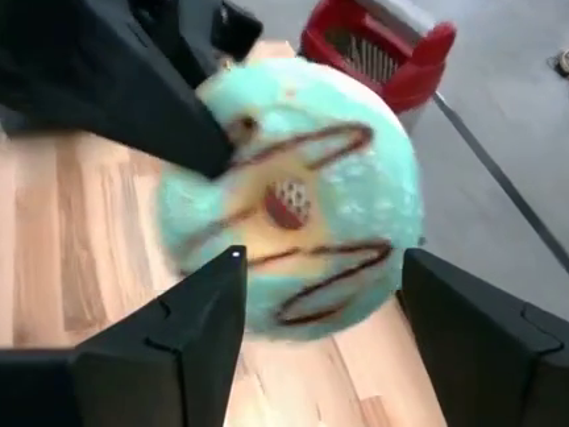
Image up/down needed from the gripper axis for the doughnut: up
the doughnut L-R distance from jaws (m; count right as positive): -0.003
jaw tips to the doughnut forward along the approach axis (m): 0.010
